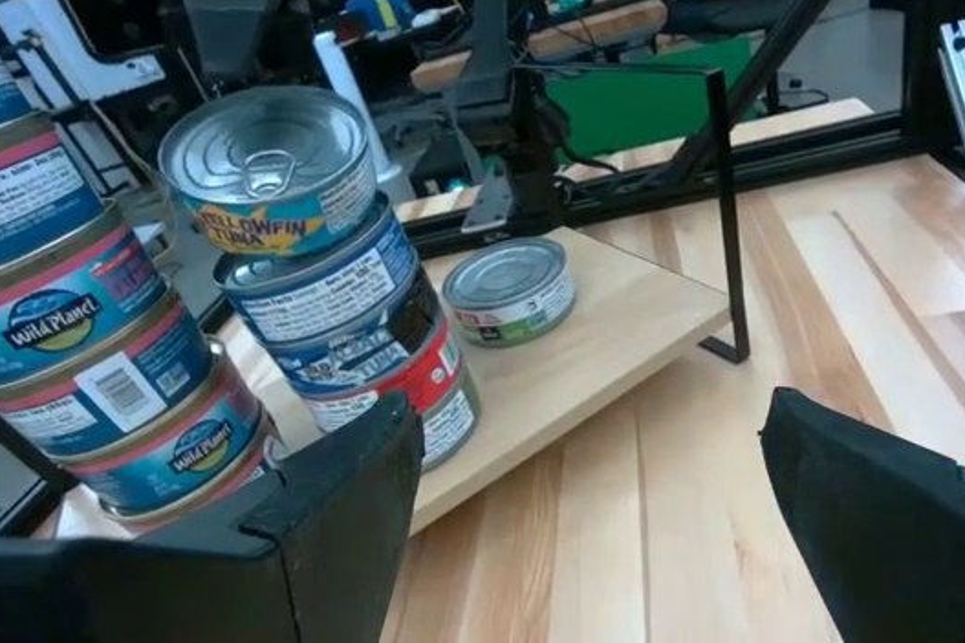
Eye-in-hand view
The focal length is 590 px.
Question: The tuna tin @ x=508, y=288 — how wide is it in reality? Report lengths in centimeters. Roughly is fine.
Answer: 8

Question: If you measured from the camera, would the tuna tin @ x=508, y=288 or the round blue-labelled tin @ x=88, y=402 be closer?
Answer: round blue-labelled tin

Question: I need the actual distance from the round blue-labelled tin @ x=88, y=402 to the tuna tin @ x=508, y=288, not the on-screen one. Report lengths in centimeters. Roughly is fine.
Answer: 22

